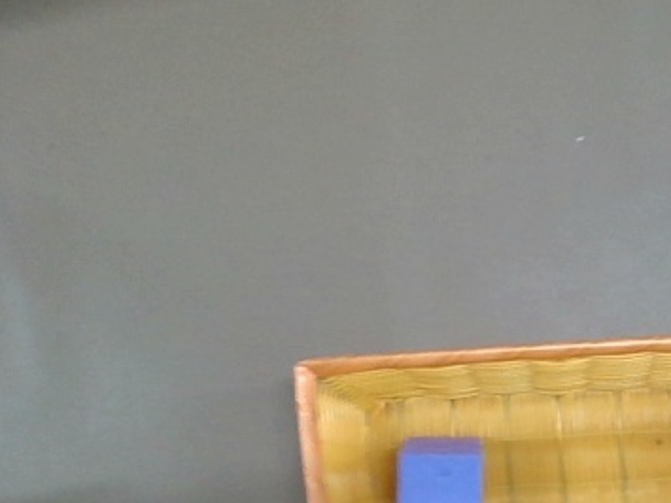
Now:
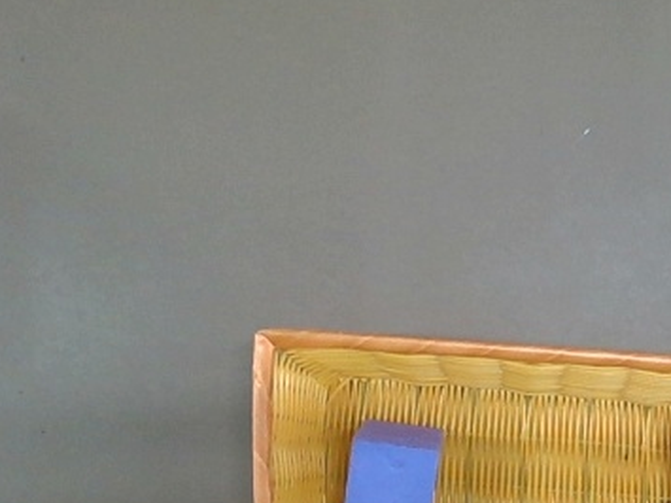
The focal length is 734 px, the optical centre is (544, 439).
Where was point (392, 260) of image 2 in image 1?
[412, 283]
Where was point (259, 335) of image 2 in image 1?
[299, 367]
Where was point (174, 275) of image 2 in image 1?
[210, 325]
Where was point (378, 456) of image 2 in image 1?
[425, 467]
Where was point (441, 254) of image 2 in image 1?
[457, 271]
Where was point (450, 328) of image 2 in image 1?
[475, 340]
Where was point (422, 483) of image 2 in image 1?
[469, 488]
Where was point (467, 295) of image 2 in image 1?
[487, 307]
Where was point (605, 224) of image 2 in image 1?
[609, 222]
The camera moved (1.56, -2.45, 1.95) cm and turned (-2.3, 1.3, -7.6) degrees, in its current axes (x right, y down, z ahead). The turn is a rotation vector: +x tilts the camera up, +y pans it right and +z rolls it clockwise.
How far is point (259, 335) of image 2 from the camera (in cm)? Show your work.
Same point in image 1: (299, 367)
Lens distortion: small
Without the rotation = (299, 367) rotated by (2.3, -1.3, 7.6) degrees = (293, 303)
Disparity in x = 293 - 259 = 34 px
Pixels from centre = 293 - 544 = -251 px
Depth = (focal length * move right - pixels from centre * move ahead) / disparity = (734 * 1.56 - (-251) * 1.95) / 34 = (1145.04 - (-489.45)) / 34 = 1634.49 / 34 = 48.1 cm
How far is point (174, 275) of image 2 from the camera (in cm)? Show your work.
Same point in image 1: (210, 325)
Lens distortion: small
Without the rotation = (210, 325) rotated by (2.3, -1.3, 7.6) degrees = (207, 248)
Disparity in x = 207 - 174 = 33 px
Pixels from centre = 207 - 544 = -337 px
Depth = (focal length * move right - pixels from centre * move ahead) / disparity = (734 * 1.56 - (-337) * 1.95) / 33 = (1145.04 - (-657.15)) / 33 = 1802.19 / 33 = 54.6 cm
